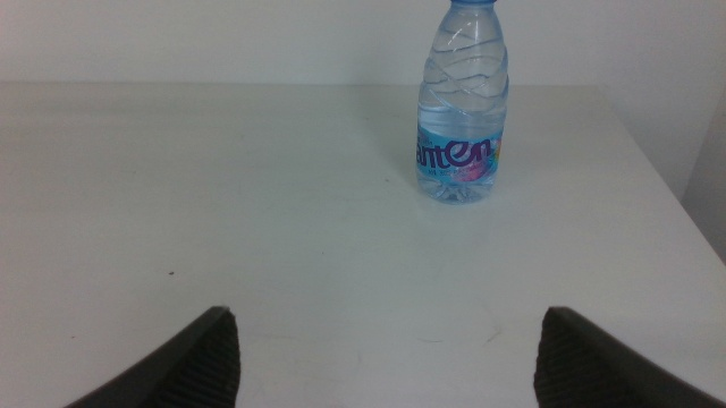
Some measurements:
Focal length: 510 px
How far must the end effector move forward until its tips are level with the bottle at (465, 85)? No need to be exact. 26cm.
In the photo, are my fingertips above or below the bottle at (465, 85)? Below.
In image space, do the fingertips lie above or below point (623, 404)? Above.
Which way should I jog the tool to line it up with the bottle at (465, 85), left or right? Right.
